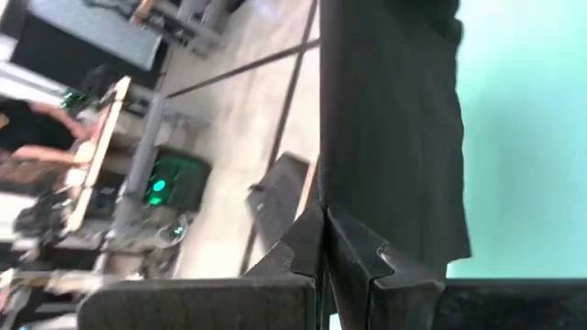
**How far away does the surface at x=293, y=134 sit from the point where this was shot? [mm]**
roughly 1839 mm

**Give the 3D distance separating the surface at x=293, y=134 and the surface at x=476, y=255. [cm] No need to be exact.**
roughly 160 cm

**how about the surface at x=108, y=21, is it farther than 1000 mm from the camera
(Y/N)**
Y

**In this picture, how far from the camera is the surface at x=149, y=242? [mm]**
roughly 2378 mm

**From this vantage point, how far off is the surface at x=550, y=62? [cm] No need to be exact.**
roughly 27 cm

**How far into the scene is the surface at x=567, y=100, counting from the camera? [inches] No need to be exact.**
roughly 10 in

